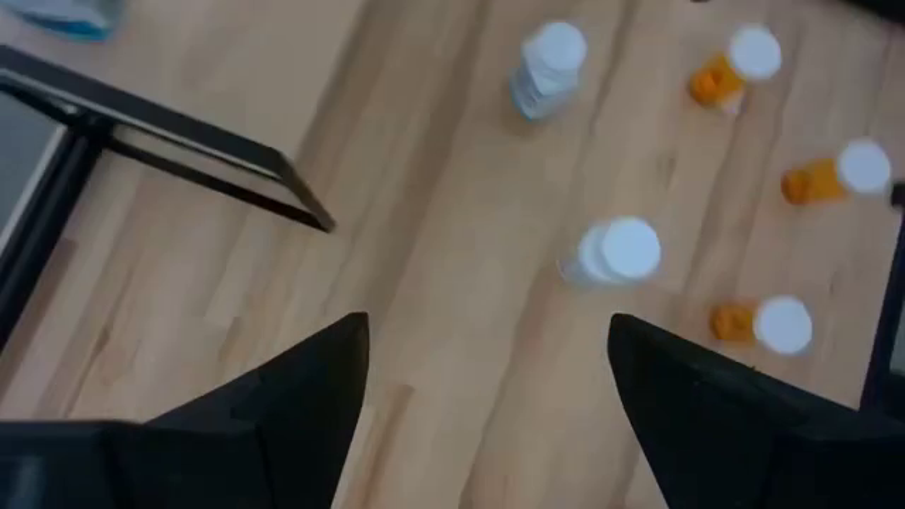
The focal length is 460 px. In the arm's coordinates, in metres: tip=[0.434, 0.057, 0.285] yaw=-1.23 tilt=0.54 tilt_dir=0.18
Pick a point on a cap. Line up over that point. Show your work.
Cap: at (784, 330)
Where the gripper would land: (436, 344)
Error right in the picture ~ 0.275 m
Error up in the picture ~ 0.009 m
Picture right, in the arm's axes = (cos(yaw), sin(yaw)) = (cos(-1.23), sin(-1.23)) = (0.334, -0.942)
Picture up, in the arm's axes = (-sin(yaw), cos(yaw)) = (0.942, 0.334)
Move = error right * picture right + error up * picture up = 0.275 * (0.334, -0.942) + 0.009 * (0.942, 0.334) = (0.100, -0.256) m
Target = tip + move = (0.434, 0.057) + (0.100, -0.256) = (0.534, -0.199) m
Distance to move = sqrt(0.100**2 + (-0.256)**2) = 0.275 m
Already lined up (within 0.02 m)? 0.275 >= 0.02, so no
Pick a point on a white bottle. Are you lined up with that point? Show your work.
White bottle: at (555, 50)
Where the gripper would land: (436, 344)
Error right in the picture ~ 0.084 m
Error up in the picture ~ 0.219 m
Picture right, in the arm's axes = (cos(yaw), sin(yaw)) = (cos(-1.23), sin(-1.23)) = (0.334, -0.942)
Picture up, in the arm's axes = (-sin(yaw), cos(yaw)) = (0.942, 0.334)
Move = error right * picture right + error up * picture up = 0.084 * (0.334, -0.942) + 0.219 * (0.942, 0.334) = (0.234, -0.006) m
Target = tip + move = (0.434, 0.057) + (0.234, -0.006) = (0.668, 0.051) m
Distance to move = sqrt(0.234**2 + (-0.006)**2) = 0.234 m
Lined up (within 0.02 m)? 0.234 >= 0.02, so no
